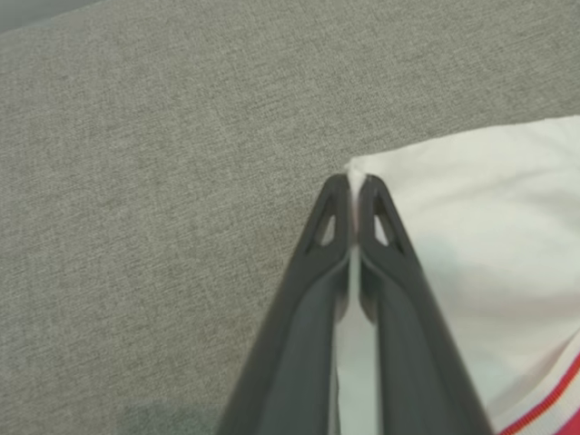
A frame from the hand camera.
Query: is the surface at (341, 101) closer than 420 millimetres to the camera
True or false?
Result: true
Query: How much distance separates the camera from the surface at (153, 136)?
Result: 188 millimetres
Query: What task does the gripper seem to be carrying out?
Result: Handling a white cloth
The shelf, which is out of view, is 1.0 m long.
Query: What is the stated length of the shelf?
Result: The shelf is stated to be 1.0 m long.
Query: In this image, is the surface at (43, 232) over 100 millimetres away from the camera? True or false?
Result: true
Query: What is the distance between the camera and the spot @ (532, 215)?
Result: 136 millimetres
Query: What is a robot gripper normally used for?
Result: It is normally used for grasping and holding objects so they can be moved.
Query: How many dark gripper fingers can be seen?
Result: Two
